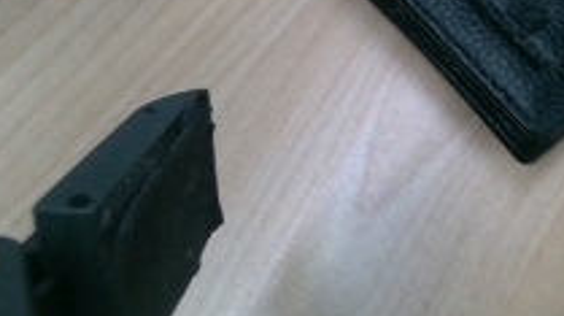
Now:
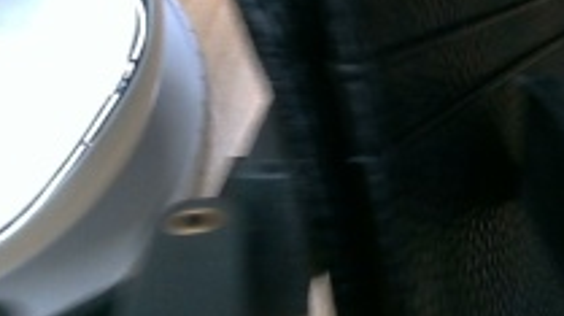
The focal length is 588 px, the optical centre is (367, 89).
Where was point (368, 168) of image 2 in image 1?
moved
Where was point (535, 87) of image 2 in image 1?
moved
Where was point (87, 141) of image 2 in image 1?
out of view
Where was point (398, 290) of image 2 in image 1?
moved
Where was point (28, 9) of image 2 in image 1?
out of view
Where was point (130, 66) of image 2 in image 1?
out of view
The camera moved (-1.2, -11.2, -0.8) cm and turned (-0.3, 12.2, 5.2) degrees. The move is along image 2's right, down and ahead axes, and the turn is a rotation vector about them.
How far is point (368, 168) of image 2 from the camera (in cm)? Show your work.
Same point in image 1: it moved, so can't triangulate
Depth ≈ 7.7 cm
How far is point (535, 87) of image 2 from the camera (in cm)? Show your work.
Same point in image 1: it moved, so can't triangulate
Depth ≈ 9.8 cm
